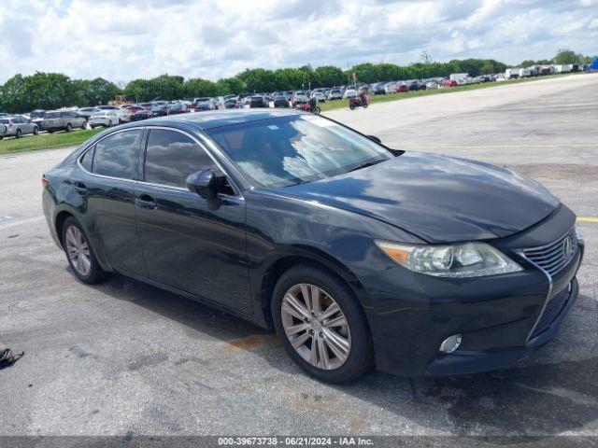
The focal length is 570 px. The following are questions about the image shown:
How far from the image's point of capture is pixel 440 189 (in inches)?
141

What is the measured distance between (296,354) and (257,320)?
0.39 m

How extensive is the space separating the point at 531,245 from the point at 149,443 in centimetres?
231

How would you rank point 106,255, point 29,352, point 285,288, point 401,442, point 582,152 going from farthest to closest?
point 582,152 → point 106,255 → point 29,352 → point 285,288 → point 401,442

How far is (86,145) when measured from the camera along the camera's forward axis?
5645 mm

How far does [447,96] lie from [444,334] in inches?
1977

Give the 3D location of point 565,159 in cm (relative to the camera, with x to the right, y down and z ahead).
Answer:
(490, -119, 1046)

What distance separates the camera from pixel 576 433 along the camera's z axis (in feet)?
9.14

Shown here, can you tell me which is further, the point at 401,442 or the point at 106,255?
the point at 106,255

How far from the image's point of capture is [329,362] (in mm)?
3426

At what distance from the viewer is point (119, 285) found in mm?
5633

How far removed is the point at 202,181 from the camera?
12.4ft

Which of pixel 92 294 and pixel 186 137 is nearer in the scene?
pixel 186 137

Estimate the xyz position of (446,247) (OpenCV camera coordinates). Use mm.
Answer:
(768, 124, 2973)

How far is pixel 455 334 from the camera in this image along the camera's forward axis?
2.92m

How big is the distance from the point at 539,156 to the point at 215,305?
29.3 ft

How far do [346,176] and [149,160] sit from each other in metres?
1.69

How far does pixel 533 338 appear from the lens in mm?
3078

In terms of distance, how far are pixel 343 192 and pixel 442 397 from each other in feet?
4.36

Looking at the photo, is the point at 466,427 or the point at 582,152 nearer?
the point at 466,427

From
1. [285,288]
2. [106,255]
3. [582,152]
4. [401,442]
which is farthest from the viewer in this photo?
[582,152]

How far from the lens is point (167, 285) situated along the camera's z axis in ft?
14.8

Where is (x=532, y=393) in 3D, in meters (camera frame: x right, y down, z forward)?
(1.29, 0.94, 3.15)
